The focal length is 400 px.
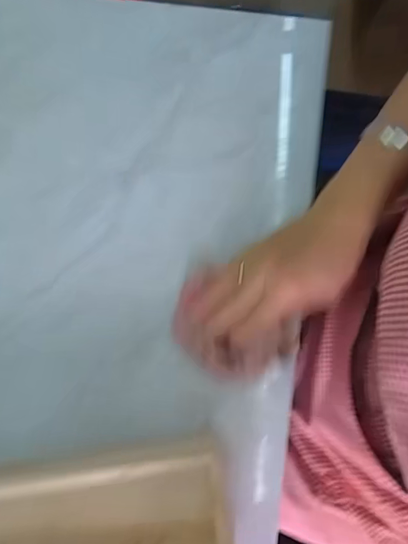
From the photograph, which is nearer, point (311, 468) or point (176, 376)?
point (176, 376)

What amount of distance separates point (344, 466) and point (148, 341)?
0.21 m

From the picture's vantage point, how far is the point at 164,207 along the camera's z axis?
15.32 inches

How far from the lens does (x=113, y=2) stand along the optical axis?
42.2cm

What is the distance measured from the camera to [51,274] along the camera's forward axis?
1.298 feet

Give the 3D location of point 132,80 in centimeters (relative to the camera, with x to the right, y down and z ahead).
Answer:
(-7.5, -20.4, 40.8)

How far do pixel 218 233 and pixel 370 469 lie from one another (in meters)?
0.24

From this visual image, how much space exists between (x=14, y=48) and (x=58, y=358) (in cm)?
33.8

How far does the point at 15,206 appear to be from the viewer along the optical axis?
0.41 meters

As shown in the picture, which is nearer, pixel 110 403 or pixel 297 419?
pixel 110 403

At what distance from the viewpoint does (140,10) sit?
1.368 ft

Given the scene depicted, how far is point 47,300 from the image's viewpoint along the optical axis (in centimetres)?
39.2

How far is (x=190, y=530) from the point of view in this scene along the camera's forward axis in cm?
35.5

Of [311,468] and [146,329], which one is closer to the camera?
[146,329]

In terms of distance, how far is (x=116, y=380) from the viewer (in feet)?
1.20

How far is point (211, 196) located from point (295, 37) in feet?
0.65

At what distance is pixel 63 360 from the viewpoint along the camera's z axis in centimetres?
37.5

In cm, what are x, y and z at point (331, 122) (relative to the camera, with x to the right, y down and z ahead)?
(26.3, -31.1, 79.5)

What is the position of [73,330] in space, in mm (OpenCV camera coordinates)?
(-124, 54, 382)

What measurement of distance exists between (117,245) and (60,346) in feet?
0.36

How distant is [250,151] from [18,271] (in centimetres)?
26.3
